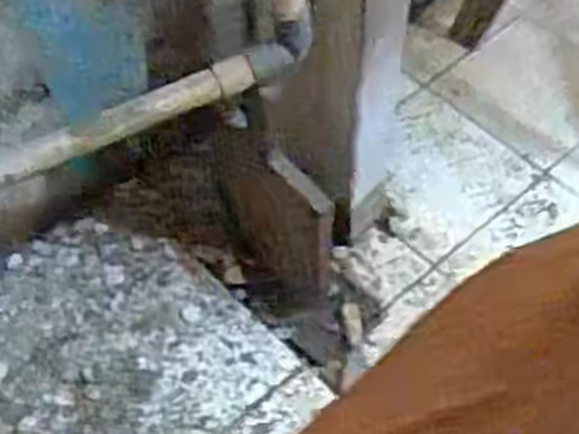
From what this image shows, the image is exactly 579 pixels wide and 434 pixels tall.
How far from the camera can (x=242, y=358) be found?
1.489 m

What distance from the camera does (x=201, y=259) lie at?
1.597 m

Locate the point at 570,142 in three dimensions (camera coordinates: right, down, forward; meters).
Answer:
(0.545, -0.145, 1.813)

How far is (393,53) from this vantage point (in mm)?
1858

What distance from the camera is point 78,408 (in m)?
1.434

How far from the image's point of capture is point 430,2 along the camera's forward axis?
189.4 cm

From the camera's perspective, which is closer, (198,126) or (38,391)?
(38,391)

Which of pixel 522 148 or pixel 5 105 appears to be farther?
pixel 522 148

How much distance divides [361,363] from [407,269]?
0.637 feet

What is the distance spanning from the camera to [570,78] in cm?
190.8

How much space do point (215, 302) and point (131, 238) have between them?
0.194 meters

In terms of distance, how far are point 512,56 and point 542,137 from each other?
21.5 centimetres

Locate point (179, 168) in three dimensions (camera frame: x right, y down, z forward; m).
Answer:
(-0.193, -0.085, 1.621)

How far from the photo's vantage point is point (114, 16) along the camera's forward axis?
1.399m

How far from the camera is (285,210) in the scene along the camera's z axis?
1.624 m

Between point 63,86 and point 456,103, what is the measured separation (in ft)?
2.720

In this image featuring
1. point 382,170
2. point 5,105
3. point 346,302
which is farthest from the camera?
point 382,170

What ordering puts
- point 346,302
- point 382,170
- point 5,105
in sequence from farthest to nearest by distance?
1. point 382,170
2. point 346,302
3. point 5,105

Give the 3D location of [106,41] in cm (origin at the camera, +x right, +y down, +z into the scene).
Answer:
(-28.2, -27.1, 141.3)

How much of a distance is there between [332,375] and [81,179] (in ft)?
1.785

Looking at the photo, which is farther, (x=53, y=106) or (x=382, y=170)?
(x=382, y=170)

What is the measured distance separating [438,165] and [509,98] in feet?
0.782

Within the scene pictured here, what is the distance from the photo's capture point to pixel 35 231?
63.22 inches
